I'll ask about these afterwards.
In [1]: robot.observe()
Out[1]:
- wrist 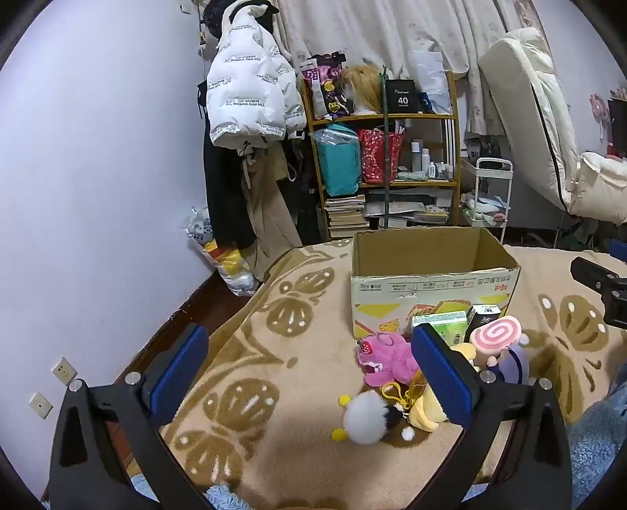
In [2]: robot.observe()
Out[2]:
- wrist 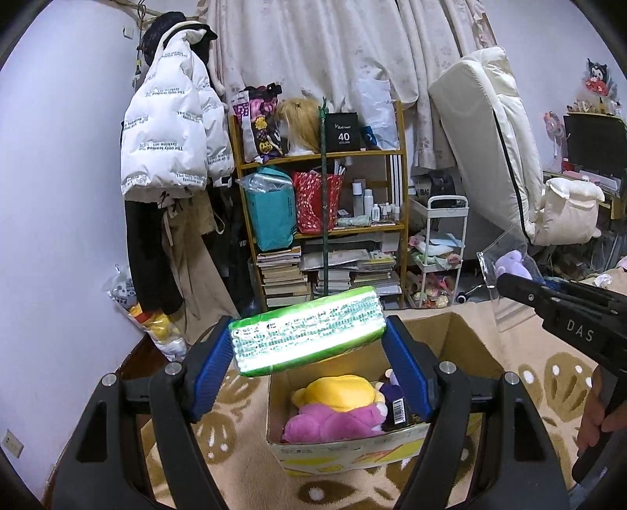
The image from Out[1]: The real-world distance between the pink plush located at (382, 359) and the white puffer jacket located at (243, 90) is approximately 33.4 in.
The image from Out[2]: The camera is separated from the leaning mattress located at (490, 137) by 23.5 in.
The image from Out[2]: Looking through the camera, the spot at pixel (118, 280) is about 30.2 in away.
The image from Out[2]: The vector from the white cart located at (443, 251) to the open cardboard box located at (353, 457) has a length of 36.3 in.
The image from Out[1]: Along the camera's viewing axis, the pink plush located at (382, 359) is 10.5 in out.
